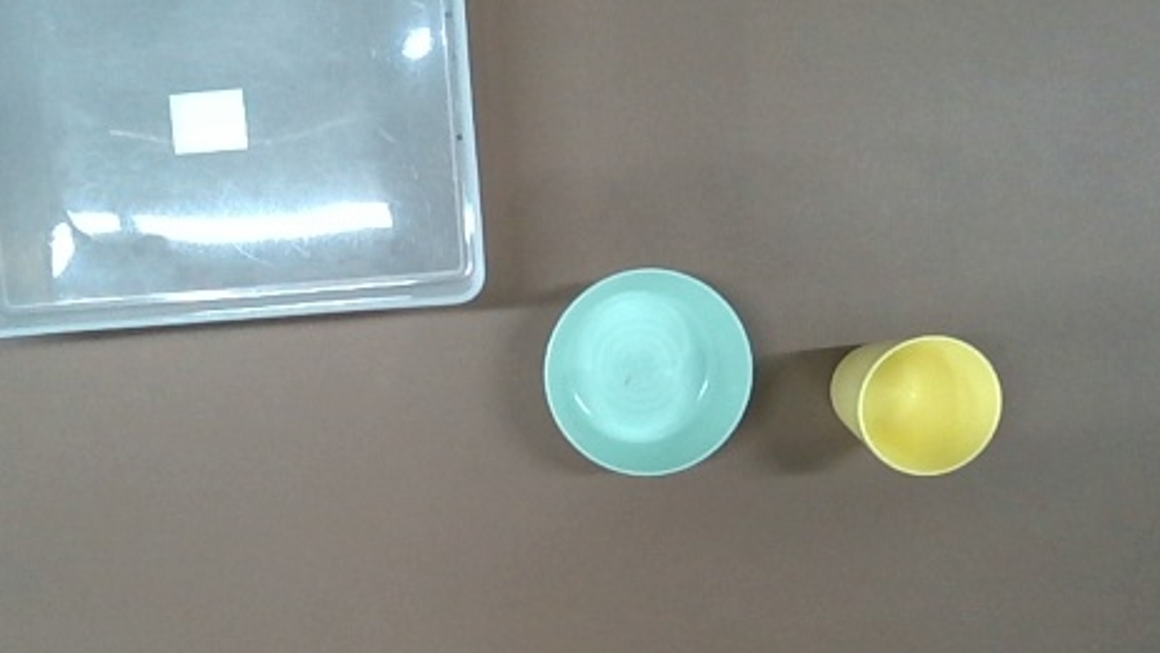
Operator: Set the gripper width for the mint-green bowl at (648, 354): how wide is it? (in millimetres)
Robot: 121 mm
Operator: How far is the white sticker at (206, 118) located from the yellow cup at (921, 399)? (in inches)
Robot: 18.2 in
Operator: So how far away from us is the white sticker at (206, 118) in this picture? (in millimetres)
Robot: 587 mm
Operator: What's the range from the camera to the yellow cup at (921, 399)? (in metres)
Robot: 0.578 m
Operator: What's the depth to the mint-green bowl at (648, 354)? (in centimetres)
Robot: 60.0 cm
